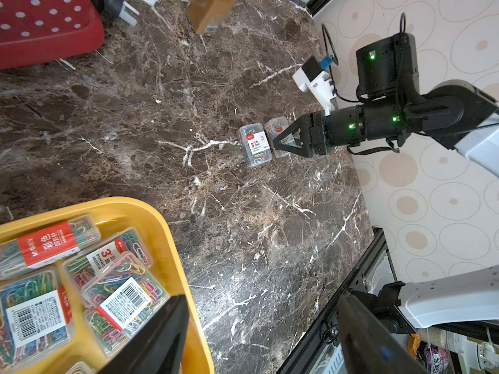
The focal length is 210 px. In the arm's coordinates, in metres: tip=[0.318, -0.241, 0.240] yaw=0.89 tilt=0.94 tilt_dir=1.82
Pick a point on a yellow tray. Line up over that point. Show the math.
Yellow tray: at (115, 213)
Spot straight below the gripper: (152, 265)
Offset right in the image ~ -0.044 m
Offset up in the image ~ 0.054 m
Image right, in the arm's axes = (cos(yaw), sin(yaw)) = (cos(0.89), sin(0.89)) = (0.629, 0.777)
Image up, in the arm's axes = (-sin(yaw), cos(yaw)) = (-0.777, 0.629)
Move = offset right * image right + offset up * image up = -0.044 * (0.629, 0.777) + 0.054 * (-0.777, 0.629) = (-0.070, 0.000) m
Goal = tip + move = (0.318, -0.241) + (-0.070, 0.000) = (0.248, -0.241) m
Length of the move = sqrt((-0.070)**2 + 0.000**2) = 0.070 m
Lined up already (within 0.02 m)? 0.070 >= 0.02, so no
